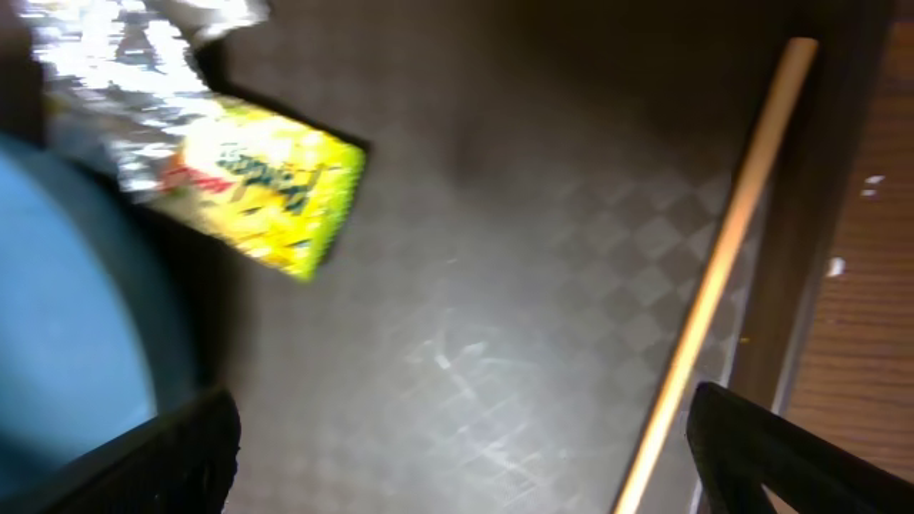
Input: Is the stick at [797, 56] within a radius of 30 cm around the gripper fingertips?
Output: yes
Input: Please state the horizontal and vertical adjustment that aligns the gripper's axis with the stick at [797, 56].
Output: right by 10.7 cm, up by 6.8 cm
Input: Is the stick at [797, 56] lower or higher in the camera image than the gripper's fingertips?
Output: higher
